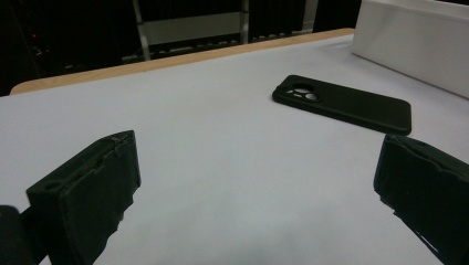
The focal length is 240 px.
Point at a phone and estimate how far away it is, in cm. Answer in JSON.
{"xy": [342, 103], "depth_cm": 30.0}
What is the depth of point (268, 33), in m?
2.460
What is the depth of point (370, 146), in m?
0.251
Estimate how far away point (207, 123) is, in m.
0.280
